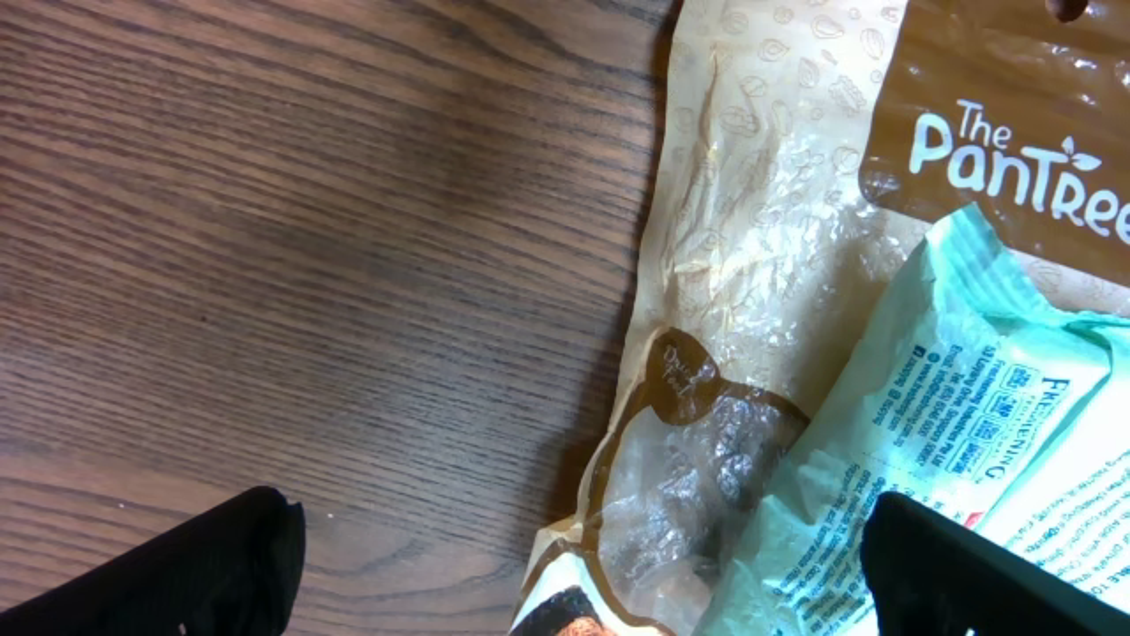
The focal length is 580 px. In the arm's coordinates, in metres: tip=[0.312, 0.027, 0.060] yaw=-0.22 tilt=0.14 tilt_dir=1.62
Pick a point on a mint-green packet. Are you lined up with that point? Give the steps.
Mint-green packet: at (982, 378)
Where the gripper would land: (573, 362)
Gap right in the picture ≈ 0.066 m
Gap up in the picture ≈ 0.025 m (measured in the arm's xy plane; from this camera angle, the point appears below the landing spot)
Picture right, in the arm's axes = (cos(yaw), sin(yaw)) = (cos(-0.22), sin(-0.22)) = (0.976, -0.218)
Picture up, in the arm's axes = (-sin(yaw), cos(yaw)) = (0.218, 0.976)
Move = gap right · picture right + gap up · picture up = 0.066 · (0.976, -0.218) + 0.025 · (0.218, 0.976) = (0.070, 0.010) m
Target = tip + move = (0.312, 0.027) + (0.070, 0.010) = (0.382, 0.037) m
Length of the move = √(0.070² + 0.010²) = 0.071 m
Lined up (within 0.02 m)? 0.071 ≥ 0.02, so no
